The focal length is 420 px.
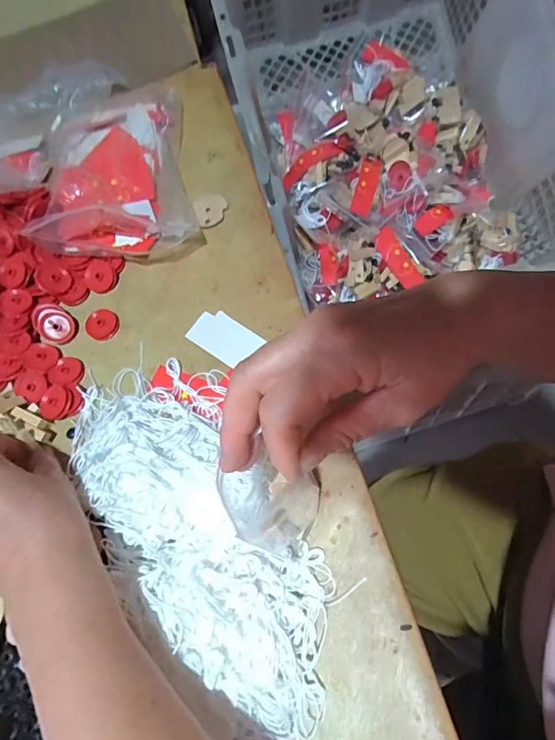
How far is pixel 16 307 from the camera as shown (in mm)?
400

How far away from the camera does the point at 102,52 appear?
612mm

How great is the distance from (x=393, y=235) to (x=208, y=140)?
0.242 meters

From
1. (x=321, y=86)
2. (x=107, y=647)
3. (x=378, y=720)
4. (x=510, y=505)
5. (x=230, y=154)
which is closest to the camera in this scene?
(x=107, y=647)

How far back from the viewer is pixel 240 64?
0.463 m

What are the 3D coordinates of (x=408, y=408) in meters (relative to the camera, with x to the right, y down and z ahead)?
(0.061, 0.018, 0.193)

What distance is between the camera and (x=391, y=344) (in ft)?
0.596

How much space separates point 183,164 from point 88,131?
0.106m

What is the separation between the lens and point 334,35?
0.581 meters

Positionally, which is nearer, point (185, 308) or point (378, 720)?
point (378, 720)

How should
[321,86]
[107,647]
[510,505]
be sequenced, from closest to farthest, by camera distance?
[107,647]
[510,505]
[321,86]

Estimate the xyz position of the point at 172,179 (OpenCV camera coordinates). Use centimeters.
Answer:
(-10.5, -19.2, 44.5)

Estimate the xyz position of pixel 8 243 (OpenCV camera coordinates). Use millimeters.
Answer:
(-247, -116, 412)

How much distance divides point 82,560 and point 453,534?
0.328 m

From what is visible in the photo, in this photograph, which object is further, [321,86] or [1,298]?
[321,86]

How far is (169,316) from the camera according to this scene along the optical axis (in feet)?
1.296

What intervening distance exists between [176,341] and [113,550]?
175 mm

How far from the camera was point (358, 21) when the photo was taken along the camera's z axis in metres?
0.567

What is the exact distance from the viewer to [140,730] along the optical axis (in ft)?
0.644

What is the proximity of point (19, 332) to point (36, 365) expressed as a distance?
0.121 feet

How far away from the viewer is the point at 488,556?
390 millimetres

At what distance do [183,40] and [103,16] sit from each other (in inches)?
4.06

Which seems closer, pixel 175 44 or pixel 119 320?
pixel 119 320
